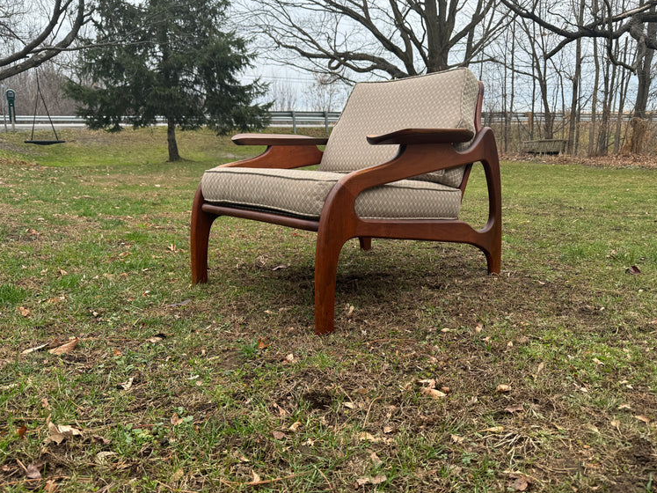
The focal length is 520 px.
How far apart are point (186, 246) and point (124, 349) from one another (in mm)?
2002

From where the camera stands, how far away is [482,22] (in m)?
14.2

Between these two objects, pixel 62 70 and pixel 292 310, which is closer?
pixel 292 310

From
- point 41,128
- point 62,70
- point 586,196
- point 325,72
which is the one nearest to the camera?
point 586,196

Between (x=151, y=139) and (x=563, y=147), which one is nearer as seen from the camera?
(x=563, y=147)

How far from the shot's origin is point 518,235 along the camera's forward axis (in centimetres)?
429

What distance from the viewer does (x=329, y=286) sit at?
2.09 meters

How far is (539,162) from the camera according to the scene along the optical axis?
14.6 m

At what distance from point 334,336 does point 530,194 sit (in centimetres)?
633

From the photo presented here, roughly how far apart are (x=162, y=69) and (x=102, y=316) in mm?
15657

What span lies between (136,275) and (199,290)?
0.54m

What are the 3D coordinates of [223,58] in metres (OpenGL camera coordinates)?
(-3.24, 5.83, -16.21)

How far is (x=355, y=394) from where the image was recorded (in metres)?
1.65

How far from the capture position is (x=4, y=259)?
3.32 metres

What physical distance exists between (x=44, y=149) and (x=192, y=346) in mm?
17923

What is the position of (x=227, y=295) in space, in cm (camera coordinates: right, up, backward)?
(-52, -25, -271)

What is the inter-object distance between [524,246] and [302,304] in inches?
80.2

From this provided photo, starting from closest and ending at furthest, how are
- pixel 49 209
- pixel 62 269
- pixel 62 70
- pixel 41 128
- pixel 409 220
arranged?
pixel 409 220 < pixel 62 269 < pixel 49 209 < pixel 62 70 < pixel 41 128

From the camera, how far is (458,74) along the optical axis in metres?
2.86

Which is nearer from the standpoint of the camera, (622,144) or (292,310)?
(292,310)

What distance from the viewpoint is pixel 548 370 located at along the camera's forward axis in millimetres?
1758

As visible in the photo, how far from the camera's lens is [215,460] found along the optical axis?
1.33m

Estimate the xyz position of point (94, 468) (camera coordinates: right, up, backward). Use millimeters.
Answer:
(-571, -542, -1303)
